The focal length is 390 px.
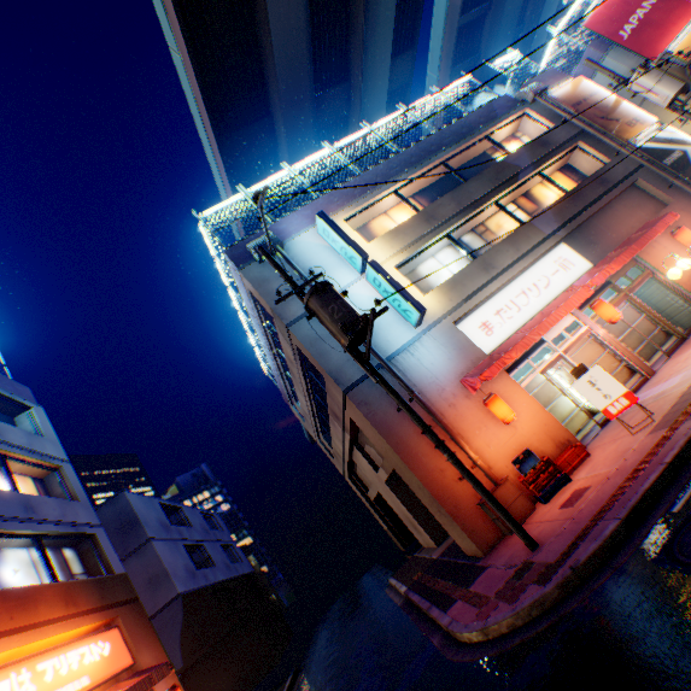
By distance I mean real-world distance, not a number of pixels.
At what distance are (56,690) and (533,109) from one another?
2608 cm

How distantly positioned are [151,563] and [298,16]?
29421mm

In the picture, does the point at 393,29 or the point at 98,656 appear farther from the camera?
the point at 393,29

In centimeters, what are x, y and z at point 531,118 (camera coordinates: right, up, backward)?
(878, 1065, -1830)

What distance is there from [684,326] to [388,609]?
15221 mm

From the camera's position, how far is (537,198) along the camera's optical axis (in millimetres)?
17075

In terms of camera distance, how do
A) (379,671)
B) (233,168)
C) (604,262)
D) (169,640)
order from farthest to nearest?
(233,168), (169,640), (604,262), (379,671)

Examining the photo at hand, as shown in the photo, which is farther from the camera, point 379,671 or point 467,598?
point 379,671

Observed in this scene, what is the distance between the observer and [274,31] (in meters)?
21.4

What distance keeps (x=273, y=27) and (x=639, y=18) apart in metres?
18.6

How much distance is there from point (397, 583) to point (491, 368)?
10.3 metres

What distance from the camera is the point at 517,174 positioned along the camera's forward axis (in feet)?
53.4

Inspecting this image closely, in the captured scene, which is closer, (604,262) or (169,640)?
(604,262)

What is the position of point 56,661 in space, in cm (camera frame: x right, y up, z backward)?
(-668, -732, -887)

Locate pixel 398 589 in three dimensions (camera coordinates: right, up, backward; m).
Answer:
(2.11, -9.60, -14.90)

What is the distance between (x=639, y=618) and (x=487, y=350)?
9041 millimetres

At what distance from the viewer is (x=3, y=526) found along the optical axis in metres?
10.1

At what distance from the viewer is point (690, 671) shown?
10.8 feet

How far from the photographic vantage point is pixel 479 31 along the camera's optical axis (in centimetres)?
3192

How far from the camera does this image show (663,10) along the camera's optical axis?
1886 centimetres

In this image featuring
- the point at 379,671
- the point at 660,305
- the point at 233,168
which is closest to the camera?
the point at 379,671

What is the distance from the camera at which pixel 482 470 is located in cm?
1036

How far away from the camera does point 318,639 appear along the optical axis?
66.1 ft
